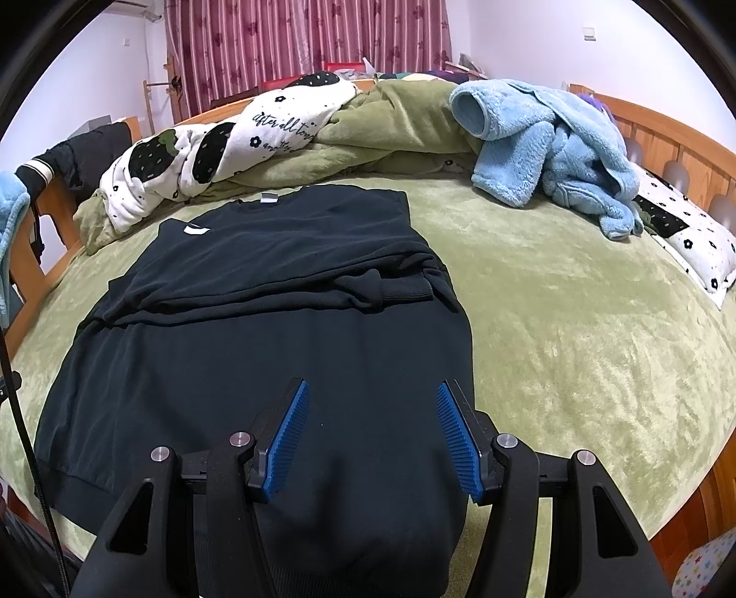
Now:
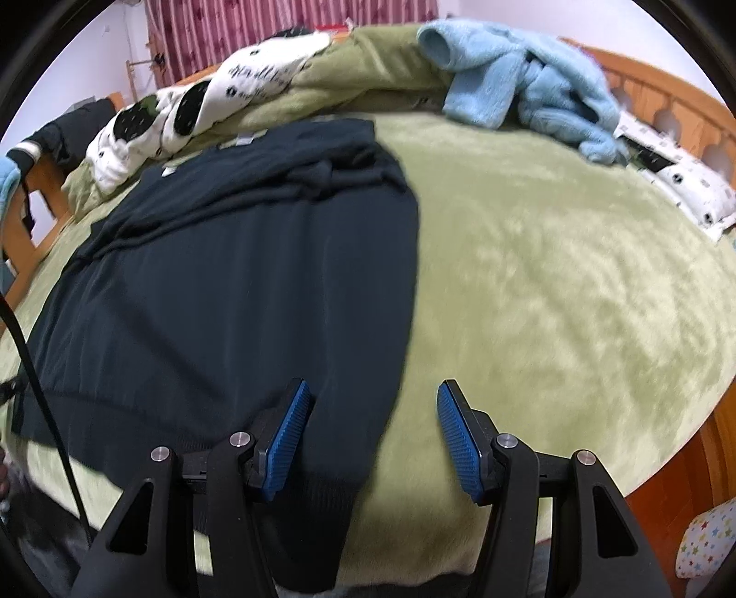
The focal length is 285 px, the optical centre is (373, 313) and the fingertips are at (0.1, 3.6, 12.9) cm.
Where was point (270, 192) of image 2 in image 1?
[316, 298]
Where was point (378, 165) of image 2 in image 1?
[427, 274]
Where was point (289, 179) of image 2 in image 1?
[336, 285]
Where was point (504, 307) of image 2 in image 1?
[542, 445]
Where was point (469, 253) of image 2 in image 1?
[517, 387]
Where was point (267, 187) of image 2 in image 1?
[312, 291]
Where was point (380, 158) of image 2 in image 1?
[428, 266]
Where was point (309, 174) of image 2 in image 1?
[359, 284]
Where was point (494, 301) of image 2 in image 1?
[536, 439]
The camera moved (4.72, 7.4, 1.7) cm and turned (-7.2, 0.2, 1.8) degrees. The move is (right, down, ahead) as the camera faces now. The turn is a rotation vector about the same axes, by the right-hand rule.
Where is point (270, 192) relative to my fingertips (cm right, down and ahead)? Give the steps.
Match in image 1: (316, 298)
Lens distortion: too large to triangulate
Estimated depth ≈ 26.0 cm
Right of the camera ≈ -10.7 cm
Down from the camera ≈ -12.4 cm
Offset = (right, down, depth) - fingertips = (-10.7, -12.4, 26.0) - (0.1, 3.6, 12.9) = (-10.8, -16.0, 13.1) cm
Between the fingers? no
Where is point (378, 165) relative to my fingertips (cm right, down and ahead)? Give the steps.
Match in image 1: (427, 274)
Lens distortion: too large to triangulate
Estimated depth ≈ 26.6 cm
Right of the camera ≈ 0.5 cm
Down from the camera ≈ -15.4 cm
Offset = (right, down, depth) - fingertips = (0.5, -15.4, 26.6) - (0.1, 3.6, 12.9) = (0.4, -19.0, 13.7) cm
Between the fingers? no
